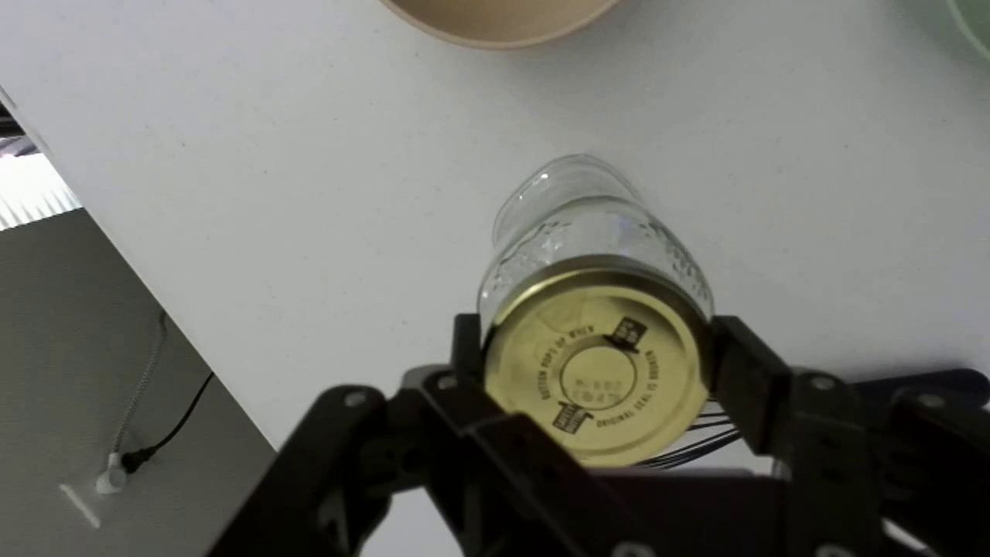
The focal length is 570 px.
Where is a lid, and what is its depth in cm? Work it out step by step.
Position in the image: (596, 346)
Opposite edges: (512, 295), (694, 419)
Size in the image = √((694 - 512)² + (419 - 295)²) = 220 px
Real size ≈ 6.3 cm
Distance from the camera = focal length · real size / size in the image = 570 · 6.3 / 220 = 16.3 cm
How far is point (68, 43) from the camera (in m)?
0.33
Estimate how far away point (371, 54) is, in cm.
31.3
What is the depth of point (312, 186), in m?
0.34
